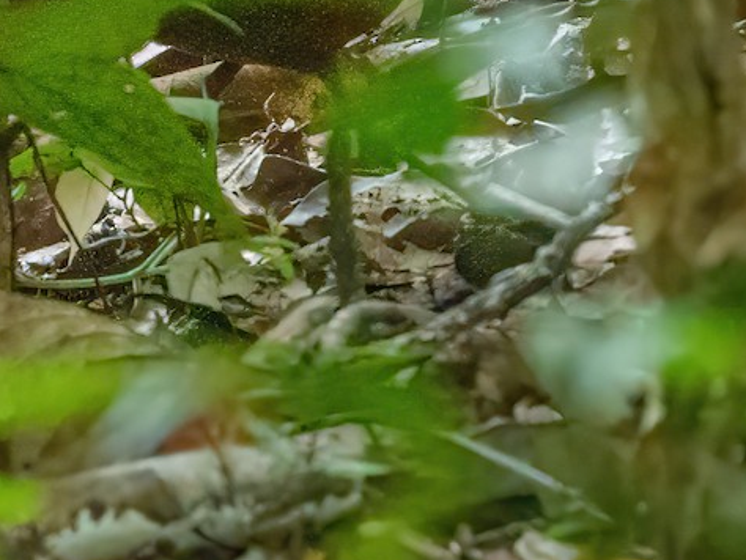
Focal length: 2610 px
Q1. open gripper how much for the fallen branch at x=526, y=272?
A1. Looks like 1.2cm.

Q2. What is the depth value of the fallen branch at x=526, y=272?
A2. Roughly 96.9cm from the viewpoint.

